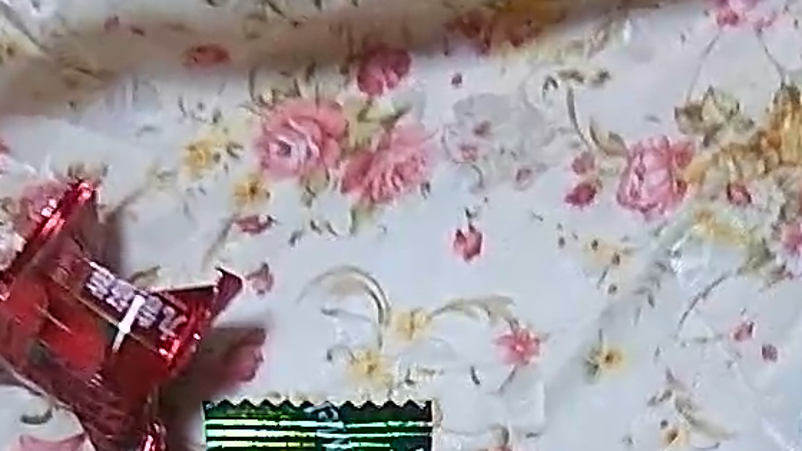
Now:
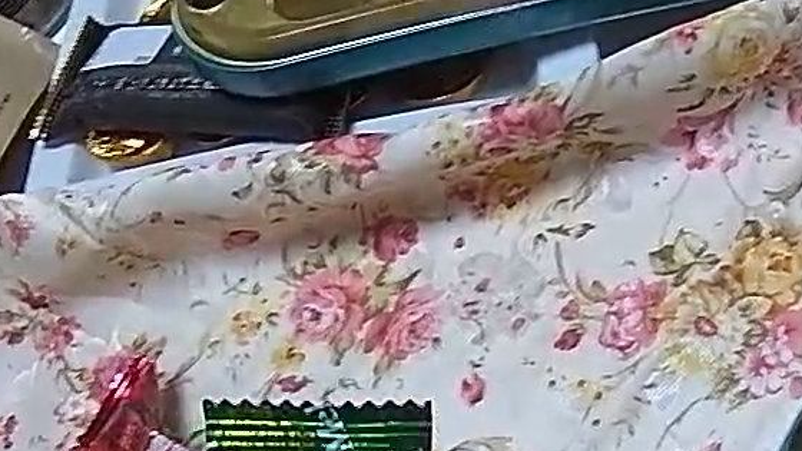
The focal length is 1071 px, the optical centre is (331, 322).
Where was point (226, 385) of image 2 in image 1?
[180, 228]
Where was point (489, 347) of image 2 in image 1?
[488, 197]
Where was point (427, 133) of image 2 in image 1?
out of view
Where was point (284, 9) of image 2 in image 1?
out of view
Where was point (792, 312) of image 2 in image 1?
out of view
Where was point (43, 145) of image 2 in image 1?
out of view
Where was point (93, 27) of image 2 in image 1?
out of view
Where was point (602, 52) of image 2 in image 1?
out of view
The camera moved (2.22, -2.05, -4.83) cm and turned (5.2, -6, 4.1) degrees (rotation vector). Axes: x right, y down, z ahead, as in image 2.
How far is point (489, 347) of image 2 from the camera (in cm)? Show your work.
Match in image 1: (488, 197)
Lens distortion: small
Corrected for the turn = (488, 197) rotated by (-5.2, 6, -4.1) degrees = (597, 278)
Parallax in x = 597 - 489 = 108 px
Pixels from centre = 597 - 331 = 266 px
Depth = (focal length × move right - pixels from centre × move ahead) / parallax = (1071 × 2.22 - 266 × (-4.83)) / 108 = (2377.62 - (-1284.78)) / 108 = 3662.4 / 108 = 33.9 cm
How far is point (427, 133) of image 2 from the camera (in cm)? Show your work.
Match in image 1: out of view, so can't triangulate
Estimated depth ≈ 32.8 cm
